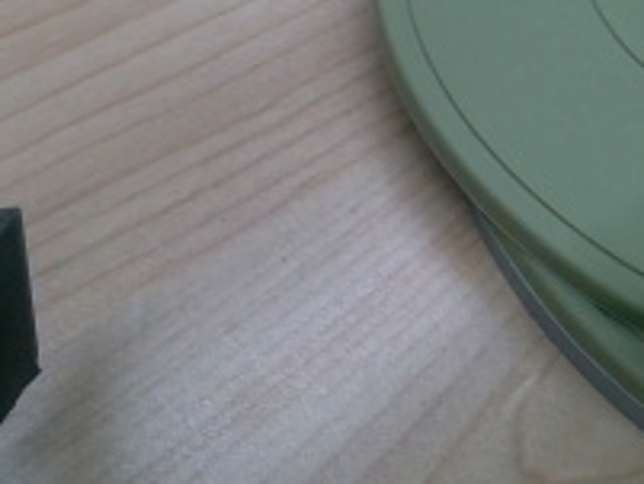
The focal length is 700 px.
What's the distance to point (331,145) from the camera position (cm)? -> 13.3 cm or so.
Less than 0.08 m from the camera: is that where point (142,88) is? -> No.
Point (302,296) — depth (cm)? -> Maybe 11.9 cm.
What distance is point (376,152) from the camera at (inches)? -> 5.2 in or so.
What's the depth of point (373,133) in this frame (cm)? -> I'd estimate 13.5 cm.
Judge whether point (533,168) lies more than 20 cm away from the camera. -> No.
